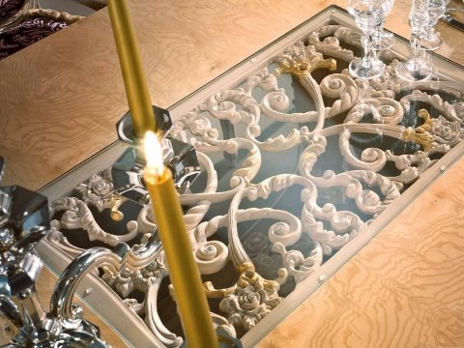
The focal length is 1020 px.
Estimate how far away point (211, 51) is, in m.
1.819
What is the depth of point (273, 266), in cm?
146.2
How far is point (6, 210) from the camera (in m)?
1.144
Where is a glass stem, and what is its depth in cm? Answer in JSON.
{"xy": [366, 49], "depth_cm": 176.6}
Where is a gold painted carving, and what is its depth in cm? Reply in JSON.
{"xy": [303, 61], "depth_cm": 177.0}
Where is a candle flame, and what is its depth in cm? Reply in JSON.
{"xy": [153, 152], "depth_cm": 95.0}
